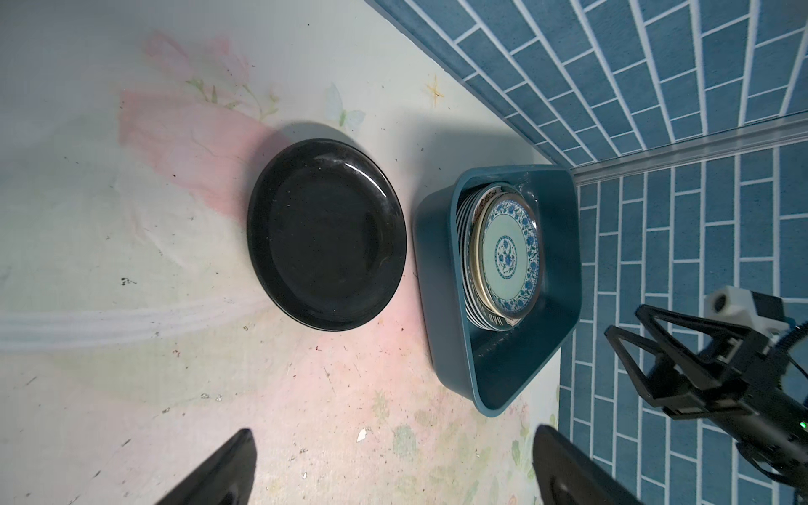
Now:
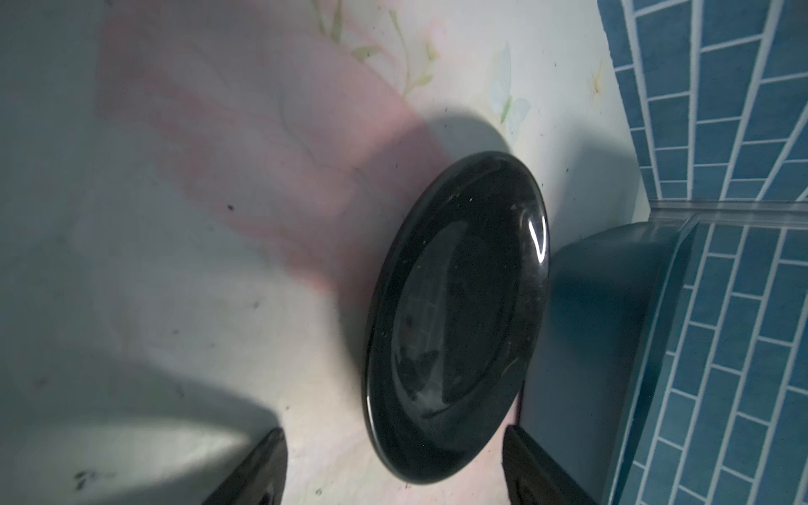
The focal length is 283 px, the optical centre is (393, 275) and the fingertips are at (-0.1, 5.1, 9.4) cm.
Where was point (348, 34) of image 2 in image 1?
[221, 99]
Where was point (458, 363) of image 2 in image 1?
[341, 270]
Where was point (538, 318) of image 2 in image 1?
[397, 229]
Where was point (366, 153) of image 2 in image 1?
[242, 149]
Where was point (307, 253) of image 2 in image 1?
[216, 197]
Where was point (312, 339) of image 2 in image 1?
[226, 239]
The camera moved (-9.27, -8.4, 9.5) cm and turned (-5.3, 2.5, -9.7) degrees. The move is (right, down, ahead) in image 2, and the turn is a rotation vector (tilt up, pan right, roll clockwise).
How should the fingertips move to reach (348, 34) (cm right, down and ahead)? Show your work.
Match in image 1: (221, 99)
Lens distortion: small
Without the rotation = (221, 99) rotated by (5.3, -2.5, 9.7) degrees = (229, 24)
Shift in x = 229 - 348 = -119 px
Pixels from centre = 229 - 393 = -164 px
Depth = (focal length · move right - pixels from centre · move ahead) / shift = (283 · (-9.27) - (-164) · 9.5) / (-119) = (-2623.41 - (-1558)) / (-119) = -1065.41 / (-119) = 9.0 cm
Right of the camera ≈ -1.4 cm
Down from the camera ≈ -7.2 cm
From the fingertips = (right, down, depth) - fingertips = (-1.4, -7.2, 9.0) - (-0.1, 5.1, 9.4) = (-1.3, -12.3, -0.4) cm
Between the fingers? no
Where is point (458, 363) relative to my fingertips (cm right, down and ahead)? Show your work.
Match in image 1: (341, 270)
Lens distortion: small
Without the rotation = (341, 270) rotated by (5.3, -2.5, 9.7) degrees = (332, 234)
Shift in y = 234 - 363 = -129 px
Pixels from centre = 234 - 275 = -41 px
Depth = (focal length · move down - pixels from centre · move ahead) / shift = (283 · (-8.4) - (-41) · 9.5) / (-129) = (-2377.2 - (-389.5)) / (-129) = -1987.7 / (-129) = 15.4 cm
Right of the camera ≈ 3.5 cm
Down from the camera ≈ 4.5 cm
From the fingertips = (right, down, depth) - fingertips = (3.5, 4.5, 15.4) - (-0.1, 5.1, 9.4) = (3.6, -0.6, 6.0) cm
Between the fingers? no
